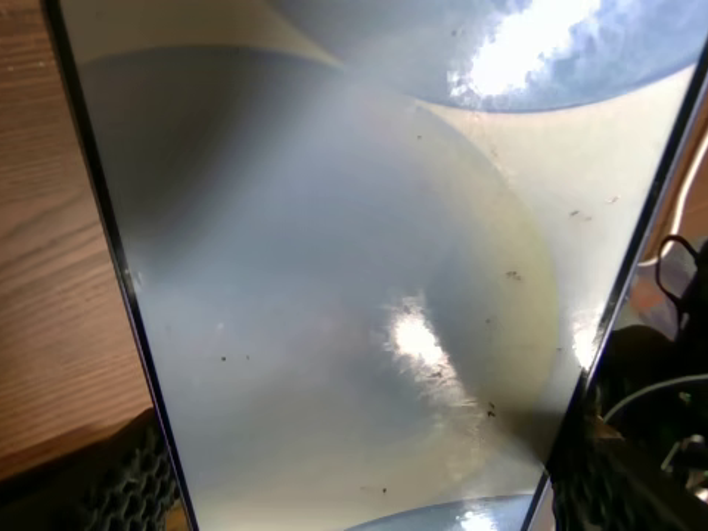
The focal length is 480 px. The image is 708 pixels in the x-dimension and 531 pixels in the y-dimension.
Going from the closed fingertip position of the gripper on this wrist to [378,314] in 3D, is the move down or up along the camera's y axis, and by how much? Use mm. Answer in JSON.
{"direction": "up", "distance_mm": 26}

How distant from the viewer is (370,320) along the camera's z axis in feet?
0.25

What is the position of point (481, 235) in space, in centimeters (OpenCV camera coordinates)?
(1.8, -0.4, 7.0)

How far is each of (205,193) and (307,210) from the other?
0.046 ft

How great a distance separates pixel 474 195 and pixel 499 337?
26 mm

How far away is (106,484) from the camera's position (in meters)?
0.07

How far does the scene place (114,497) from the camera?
67 mm

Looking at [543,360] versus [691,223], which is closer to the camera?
[543,360]

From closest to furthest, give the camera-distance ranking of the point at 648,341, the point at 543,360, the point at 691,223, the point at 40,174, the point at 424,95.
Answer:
the point at 424,95, the point at 543,360, the point at 40,174, the point at 648,341, the point at 691,223

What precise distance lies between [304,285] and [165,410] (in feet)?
0.12

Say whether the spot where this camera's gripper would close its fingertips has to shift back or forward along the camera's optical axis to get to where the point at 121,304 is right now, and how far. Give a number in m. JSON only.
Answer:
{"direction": "forward", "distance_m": 0.224}

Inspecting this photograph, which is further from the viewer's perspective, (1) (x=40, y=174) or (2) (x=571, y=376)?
(1) (x=40, y=174)

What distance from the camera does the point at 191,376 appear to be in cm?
8.1

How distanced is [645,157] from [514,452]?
5.9cm

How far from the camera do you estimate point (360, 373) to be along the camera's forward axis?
0.270 ft

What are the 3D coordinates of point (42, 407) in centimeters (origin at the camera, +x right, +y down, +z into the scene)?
(-22.2, 10.1, 33.3)

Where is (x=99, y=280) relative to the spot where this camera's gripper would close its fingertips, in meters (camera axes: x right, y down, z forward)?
(-0.161, -0.024, 0.209)

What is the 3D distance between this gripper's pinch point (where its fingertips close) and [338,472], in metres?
0.007

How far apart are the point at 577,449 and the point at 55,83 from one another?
277mm

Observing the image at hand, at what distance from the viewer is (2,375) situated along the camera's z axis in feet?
1.01

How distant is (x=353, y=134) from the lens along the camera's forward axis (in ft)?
0.20

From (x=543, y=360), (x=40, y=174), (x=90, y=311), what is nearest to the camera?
(x=543, y=360)

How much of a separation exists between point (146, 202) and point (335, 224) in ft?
0.09

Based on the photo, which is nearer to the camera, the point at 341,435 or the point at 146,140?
the point at 146,140

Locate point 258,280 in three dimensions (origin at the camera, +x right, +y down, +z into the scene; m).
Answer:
(-0.014, 0.002, 0.072)

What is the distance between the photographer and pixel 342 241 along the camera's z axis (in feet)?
0.23

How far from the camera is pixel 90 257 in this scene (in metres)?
0.29
